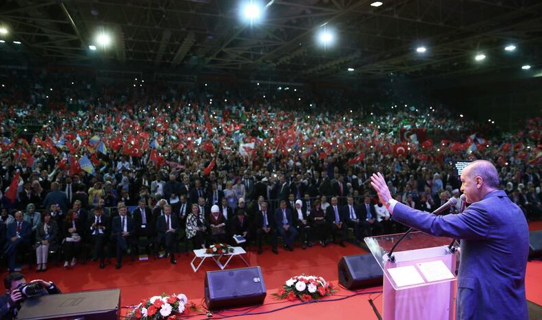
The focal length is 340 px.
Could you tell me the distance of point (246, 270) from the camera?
465cm

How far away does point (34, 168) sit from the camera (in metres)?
10.8

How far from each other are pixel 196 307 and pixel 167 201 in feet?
16.6

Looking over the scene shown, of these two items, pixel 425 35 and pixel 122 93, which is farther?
pixel 122 93

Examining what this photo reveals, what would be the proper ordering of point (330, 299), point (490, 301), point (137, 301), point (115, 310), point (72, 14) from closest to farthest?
point (490, 301)
point (115, 310)
point (330, 299)
point (137, 301)
point (72, 14)

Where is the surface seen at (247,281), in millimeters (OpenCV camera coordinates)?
(-311, 1619, 4557)

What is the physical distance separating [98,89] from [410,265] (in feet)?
78.3

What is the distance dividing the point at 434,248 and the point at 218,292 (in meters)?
2.70

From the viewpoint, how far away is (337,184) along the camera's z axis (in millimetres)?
10761

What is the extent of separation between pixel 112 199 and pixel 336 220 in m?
5.90

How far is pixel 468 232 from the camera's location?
1973 millimetres

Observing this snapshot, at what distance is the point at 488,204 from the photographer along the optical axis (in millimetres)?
1981

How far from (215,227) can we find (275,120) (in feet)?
43.9

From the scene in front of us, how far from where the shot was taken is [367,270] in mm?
4968

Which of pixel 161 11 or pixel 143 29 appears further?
pixel 143 29

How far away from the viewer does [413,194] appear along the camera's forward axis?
33.9ft

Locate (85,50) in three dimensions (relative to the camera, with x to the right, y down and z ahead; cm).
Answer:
(-1066, -630, 1970)

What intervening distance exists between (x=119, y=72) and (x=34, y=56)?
4890 mm

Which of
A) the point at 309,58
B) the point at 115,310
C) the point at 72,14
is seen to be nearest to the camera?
the point at 115,310

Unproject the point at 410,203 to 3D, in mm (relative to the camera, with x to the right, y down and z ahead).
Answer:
(3926, 1219, 9661)

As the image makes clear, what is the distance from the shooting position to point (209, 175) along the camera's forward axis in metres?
11.0

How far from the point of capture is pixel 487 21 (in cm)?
1248

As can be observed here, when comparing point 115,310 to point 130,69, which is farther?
point 130,69
